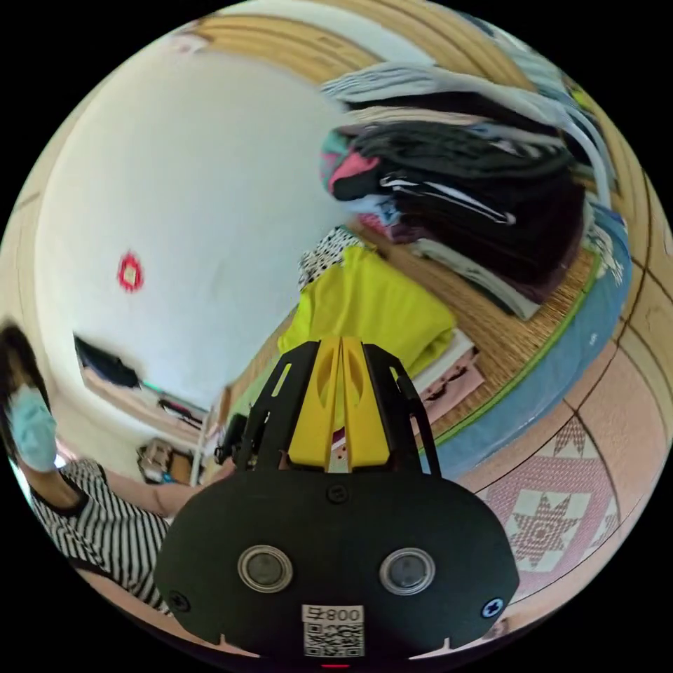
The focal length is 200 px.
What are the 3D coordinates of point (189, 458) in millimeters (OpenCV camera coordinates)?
(-2542, 1984, 2434)

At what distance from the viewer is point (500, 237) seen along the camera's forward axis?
26.7 centimetres

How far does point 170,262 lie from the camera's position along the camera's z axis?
97.6cm

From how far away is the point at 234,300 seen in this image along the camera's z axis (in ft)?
4.10

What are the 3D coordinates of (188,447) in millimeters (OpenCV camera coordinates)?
(-2362, 1671, 2306)

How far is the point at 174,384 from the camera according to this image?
5.161 feet

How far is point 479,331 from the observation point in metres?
0.37

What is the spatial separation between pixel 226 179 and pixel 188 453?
3.73 metres

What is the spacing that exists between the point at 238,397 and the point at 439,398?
148.7 centimetres

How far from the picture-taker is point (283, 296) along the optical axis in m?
1.31

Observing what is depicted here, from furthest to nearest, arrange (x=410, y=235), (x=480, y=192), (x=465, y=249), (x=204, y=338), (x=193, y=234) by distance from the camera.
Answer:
(x=204, y=338) → (x=193, y=234) → (x=410, y=235) → (x=465, y=249) → (x=480, y=192)

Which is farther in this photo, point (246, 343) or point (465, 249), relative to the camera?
point (246, 343)

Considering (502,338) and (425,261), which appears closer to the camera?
(502,338)

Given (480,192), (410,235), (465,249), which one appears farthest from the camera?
(410,235)

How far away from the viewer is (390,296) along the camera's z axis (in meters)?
0.34

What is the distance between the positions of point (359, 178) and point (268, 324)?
44.37 inches

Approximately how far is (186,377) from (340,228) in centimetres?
185.9

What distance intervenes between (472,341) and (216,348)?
1.68 meters

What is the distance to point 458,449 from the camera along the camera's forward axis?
315 mm

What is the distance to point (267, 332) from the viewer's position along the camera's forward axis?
1.45 meters

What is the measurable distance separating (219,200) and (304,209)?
526 mm

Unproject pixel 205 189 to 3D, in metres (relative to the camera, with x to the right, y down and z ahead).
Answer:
(-0.783, -0.889, 0.790)

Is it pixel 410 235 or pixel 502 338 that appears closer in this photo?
pixel 502 338
